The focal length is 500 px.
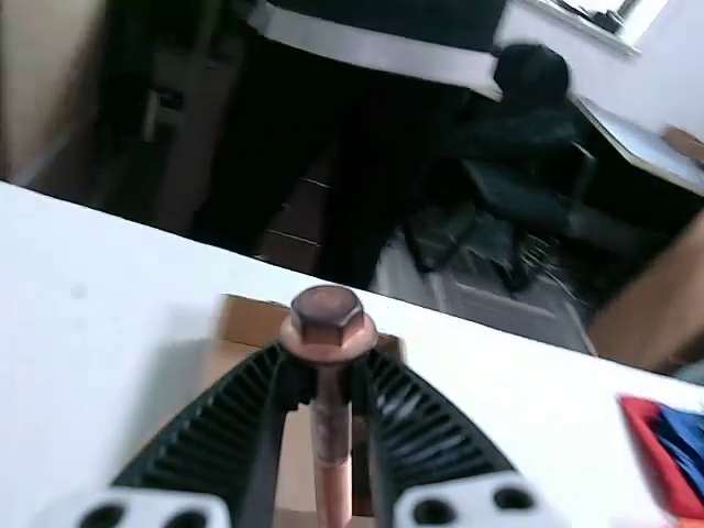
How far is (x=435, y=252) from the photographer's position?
2209 millimetres

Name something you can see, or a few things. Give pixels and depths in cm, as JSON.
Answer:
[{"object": "bolt", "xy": [325, 323], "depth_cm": 11.4}]

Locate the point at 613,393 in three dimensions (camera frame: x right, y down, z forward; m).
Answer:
(0.308, 0.153, 0.589)

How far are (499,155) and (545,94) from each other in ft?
1.033

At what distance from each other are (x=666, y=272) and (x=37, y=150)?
2156mm

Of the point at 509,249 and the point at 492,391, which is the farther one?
the point at 509,249

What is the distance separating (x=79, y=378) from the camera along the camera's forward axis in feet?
1.145

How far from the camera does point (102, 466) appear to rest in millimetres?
311

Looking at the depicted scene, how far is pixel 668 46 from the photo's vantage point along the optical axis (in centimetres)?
217.3

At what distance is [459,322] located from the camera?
57.9 centimetres

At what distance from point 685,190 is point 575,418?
7.411ft

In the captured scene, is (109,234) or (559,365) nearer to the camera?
(109,234)

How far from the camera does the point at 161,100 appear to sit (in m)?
1.751

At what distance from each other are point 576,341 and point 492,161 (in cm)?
84.8

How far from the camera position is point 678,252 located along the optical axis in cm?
189.5

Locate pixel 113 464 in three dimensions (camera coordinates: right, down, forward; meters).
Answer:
(-0.150, 0.127, 0.315)

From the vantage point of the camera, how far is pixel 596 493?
45.6 centimetres

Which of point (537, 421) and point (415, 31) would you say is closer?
point (537, 421)
